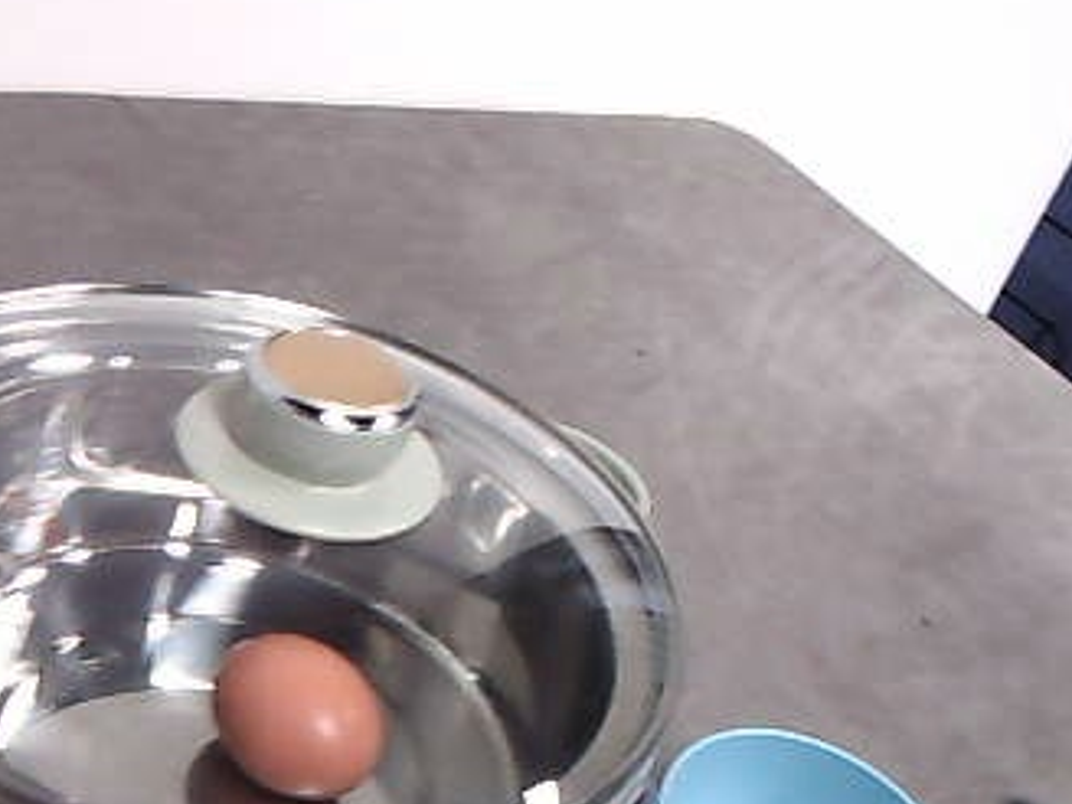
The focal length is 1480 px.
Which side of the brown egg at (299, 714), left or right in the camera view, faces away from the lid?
right

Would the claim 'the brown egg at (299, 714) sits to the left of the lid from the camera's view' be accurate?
no

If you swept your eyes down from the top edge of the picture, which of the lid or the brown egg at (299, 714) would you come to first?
the lid

